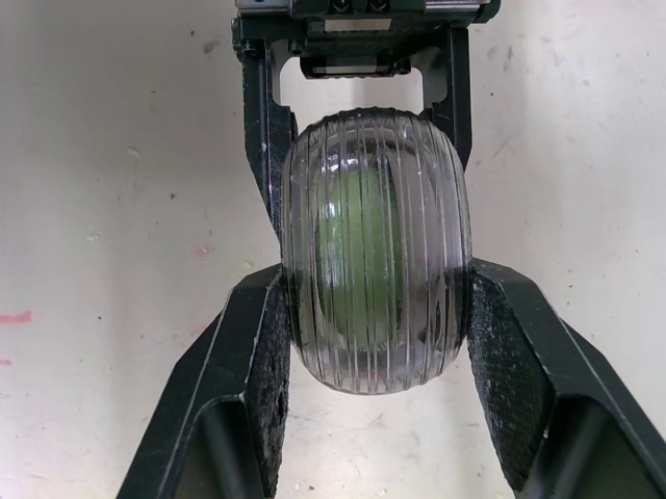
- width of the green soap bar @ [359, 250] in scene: 1.8 centimeters
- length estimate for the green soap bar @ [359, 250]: 3.8 centimeters
